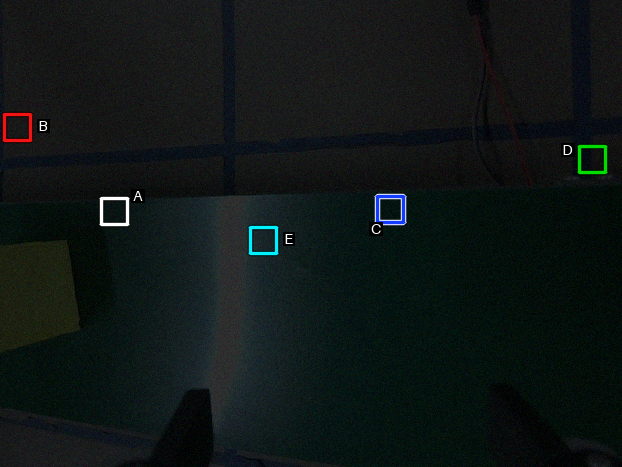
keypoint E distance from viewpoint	263 millimeters
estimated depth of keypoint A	296 millimeters
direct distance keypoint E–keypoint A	109 millimeters
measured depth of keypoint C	239 millimeters
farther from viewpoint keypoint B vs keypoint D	Keypoint B
